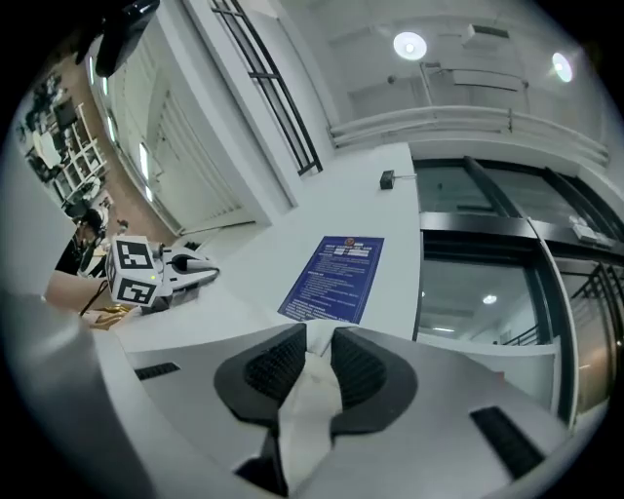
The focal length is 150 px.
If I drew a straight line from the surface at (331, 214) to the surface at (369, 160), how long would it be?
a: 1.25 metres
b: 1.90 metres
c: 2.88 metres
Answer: a
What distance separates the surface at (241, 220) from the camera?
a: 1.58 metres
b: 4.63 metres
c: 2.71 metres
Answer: a
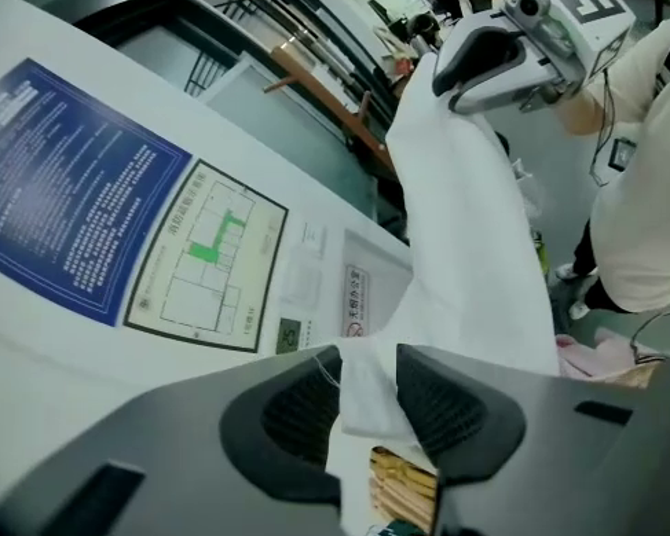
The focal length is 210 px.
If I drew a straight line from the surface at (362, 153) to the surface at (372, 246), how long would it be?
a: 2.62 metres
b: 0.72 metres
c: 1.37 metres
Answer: b
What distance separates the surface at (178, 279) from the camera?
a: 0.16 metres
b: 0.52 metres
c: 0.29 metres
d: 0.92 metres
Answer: c
